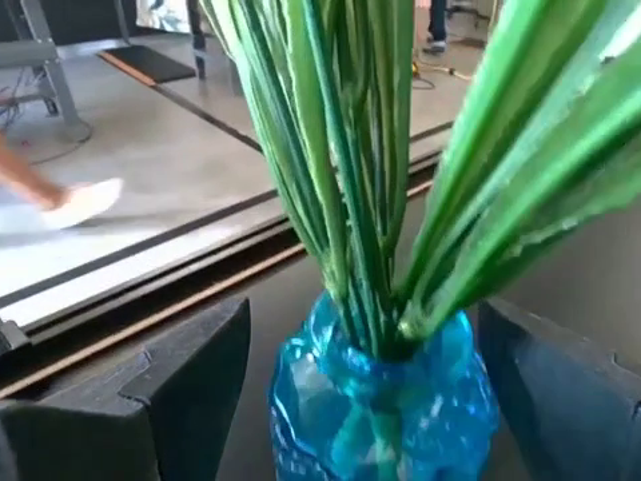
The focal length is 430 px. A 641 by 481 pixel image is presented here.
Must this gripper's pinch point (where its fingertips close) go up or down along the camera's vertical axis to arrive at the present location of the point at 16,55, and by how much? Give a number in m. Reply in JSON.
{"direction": "up", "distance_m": 1.075}

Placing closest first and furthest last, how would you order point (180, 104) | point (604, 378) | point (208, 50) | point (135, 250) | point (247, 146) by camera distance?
point (604, 378), point (135, 250), point (247, 146), point (180, 104), point (208, 50)

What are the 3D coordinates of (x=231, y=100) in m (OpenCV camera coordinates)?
(-0.663, -1.044, 3.256)

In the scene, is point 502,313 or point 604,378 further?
point 502,313

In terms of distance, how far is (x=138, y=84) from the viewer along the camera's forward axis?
11.605ft

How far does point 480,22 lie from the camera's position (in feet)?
15.770

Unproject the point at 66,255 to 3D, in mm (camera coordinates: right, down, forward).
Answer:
(-1024, 62, 1754)

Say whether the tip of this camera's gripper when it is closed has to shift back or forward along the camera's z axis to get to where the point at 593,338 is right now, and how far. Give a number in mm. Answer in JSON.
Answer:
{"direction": "forward", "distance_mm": 152}

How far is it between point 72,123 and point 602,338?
326.8 centimetres

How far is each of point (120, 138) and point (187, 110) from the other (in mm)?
584

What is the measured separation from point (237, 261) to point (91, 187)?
7.213 feet

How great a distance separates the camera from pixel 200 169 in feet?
7.842

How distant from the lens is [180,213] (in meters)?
2.030

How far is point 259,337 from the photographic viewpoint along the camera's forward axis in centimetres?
26.4

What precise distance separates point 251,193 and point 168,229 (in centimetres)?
45.9

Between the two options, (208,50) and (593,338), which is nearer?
(593,338)

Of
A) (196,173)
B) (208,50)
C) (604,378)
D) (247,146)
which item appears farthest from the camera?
(208,50)

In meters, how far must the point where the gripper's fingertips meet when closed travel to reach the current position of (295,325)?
0.169

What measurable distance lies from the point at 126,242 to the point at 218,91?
1.966 meters

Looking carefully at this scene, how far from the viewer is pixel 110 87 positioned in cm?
342.5

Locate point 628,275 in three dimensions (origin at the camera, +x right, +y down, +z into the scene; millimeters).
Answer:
(226, 26, 310)

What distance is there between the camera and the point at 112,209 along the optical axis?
2.044 m

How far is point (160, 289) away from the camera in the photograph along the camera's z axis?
284mm

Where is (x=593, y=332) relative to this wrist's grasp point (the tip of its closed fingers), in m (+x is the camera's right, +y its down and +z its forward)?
(0.159, 0.037, 0.157)

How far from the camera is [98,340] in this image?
0.263m

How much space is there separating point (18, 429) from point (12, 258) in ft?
6.838
